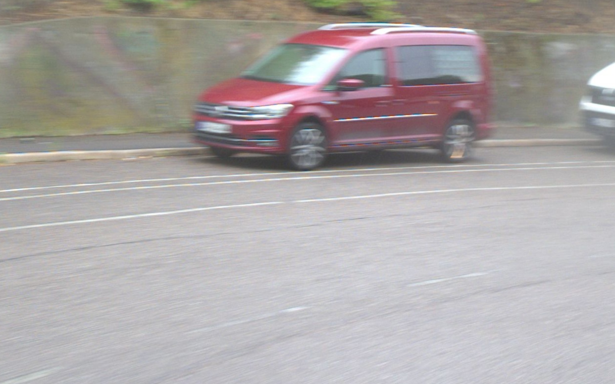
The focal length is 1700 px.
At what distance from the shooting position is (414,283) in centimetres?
1299

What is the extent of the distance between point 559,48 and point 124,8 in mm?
8646

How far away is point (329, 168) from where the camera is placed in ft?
72.7

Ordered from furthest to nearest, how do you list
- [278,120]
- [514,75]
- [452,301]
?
[514,75], [278,120], [452,301]

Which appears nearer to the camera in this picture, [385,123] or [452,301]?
[452,301]

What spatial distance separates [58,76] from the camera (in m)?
24.2

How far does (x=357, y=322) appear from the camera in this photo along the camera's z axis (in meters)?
11.0

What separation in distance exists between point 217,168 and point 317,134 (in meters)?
1.39

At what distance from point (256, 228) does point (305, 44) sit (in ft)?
24.5

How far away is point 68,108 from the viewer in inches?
954

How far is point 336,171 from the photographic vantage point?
2187 cm

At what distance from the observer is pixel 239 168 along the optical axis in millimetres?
21534

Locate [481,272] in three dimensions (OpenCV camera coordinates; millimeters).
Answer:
(1416, 652, 13798)

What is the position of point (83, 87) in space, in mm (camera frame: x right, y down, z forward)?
(-3232, -1491, 24490)

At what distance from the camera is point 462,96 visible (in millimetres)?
23599

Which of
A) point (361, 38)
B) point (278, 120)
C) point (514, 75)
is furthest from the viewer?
point (514, 75)

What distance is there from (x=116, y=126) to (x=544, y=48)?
8.94 meters

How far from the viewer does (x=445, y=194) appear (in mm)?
19911

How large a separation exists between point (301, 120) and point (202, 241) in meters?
6.76

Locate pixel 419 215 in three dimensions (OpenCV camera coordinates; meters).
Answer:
(1.17, 0.24, 17.84)

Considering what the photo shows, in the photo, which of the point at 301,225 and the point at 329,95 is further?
the point at 329,95

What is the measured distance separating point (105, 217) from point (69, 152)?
209 inches

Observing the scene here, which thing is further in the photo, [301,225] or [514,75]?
[514,75]
